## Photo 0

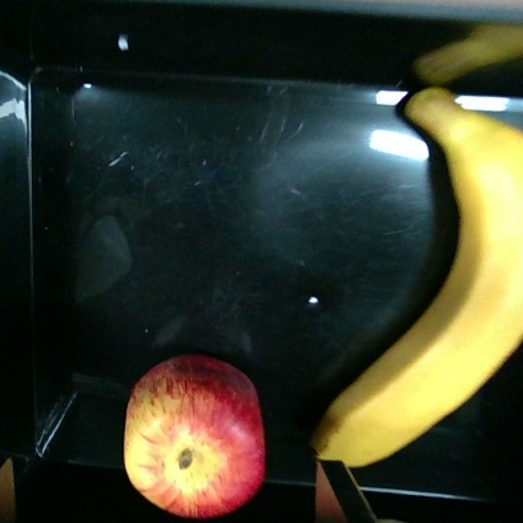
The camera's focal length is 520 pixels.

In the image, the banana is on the right.
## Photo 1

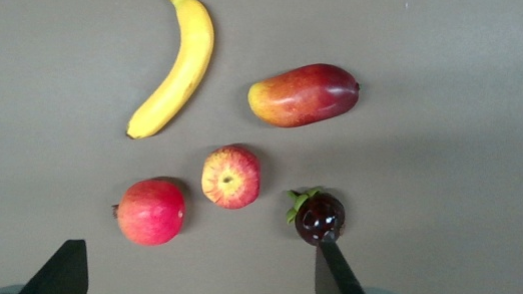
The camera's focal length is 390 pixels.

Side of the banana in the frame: left.
